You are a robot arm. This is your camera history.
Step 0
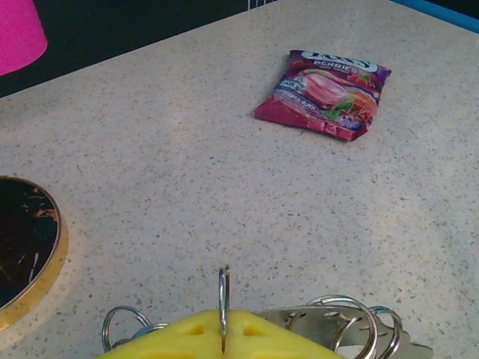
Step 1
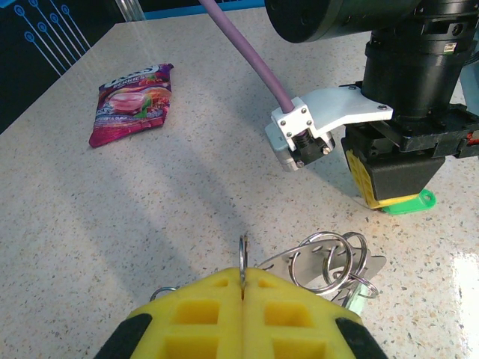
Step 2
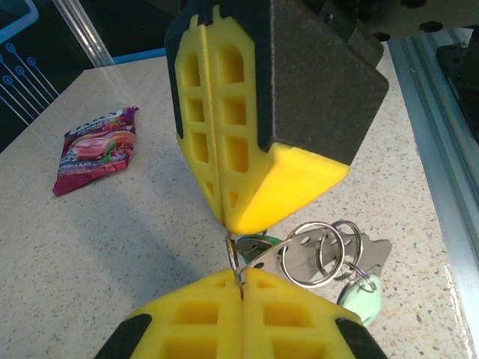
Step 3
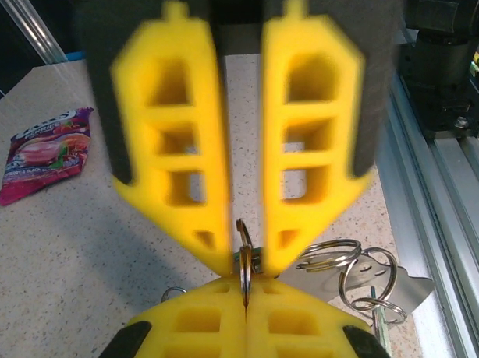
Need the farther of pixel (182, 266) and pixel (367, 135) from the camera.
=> Pixel (182, 266).
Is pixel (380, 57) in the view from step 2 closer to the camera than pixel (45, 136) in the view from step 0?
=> Yep.
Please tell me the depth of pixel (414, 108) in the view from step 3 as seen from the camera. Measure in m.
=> Approximately 0.36 m.
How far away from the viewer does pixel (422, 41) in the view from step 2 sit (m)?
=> Approximately 0.46 m.
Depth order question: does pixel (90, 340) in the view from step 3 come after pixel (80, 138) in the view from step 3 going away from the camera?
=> Nope.
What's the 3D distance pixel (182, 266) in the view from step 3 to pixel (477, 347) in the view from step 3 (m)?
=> Approximately 0.24 m.
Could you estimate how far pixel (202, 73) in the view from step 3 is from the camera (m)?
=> Approximately 0.06 m.
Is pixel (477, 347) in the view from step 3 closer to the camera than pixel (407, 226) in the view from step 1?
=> Yep.
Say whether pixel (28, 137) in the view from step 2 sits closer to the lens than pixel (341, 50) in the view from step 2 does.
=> Nope.
